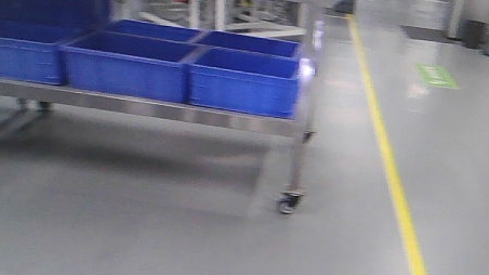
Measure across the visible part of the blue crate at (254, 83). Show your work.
Physical span ≈ 42.0 cm
Opposite edges: (189, 73), (297, 90)
Span in the image = √((297 − 189)² + (90 − 73)²) = 109 px
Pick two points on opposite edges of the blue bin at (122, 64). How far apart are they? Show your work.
Physical span ≈ 46.2 cm
Opposite edges: (65, 56), (186, 74)
Span in the image = √((186 − 65)² + (74 − 56)²) = 122 px
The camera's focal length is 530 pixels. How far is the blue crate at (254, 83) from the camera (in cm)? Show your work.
Depth = focal length × physical span / span in the image = 530 × 42.0 / 109 = 204.2 cm
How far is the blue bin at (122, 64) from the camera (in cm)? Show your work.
Depth = focal length × physical span / span in the image = 530 × 46.2 / 122 = 200.7 cm
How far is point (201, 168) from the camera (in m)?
2.495
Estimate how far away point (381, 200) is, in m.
2.431
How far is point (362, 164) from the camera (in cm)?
276.6
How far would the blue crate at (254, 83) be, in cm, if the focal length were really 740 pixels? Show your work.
Depth = focal length × physical span / span in the image = 740 × 42.0 / 109 = 285.1 cm
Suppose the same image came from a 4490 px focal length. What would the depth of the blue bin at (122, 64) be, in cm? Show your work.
Depth = focal length × physical span / span in the image = 4490 × 46.2 / 122 = 1700.3 cm
